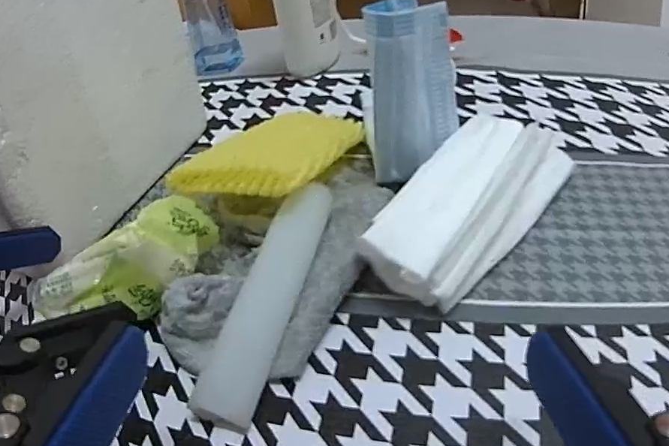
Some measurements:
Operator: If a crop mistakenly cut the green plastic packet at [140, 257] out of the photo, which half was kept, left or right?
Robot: Right.
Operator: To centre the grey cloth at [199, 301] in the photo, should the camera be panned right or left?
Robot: Left.
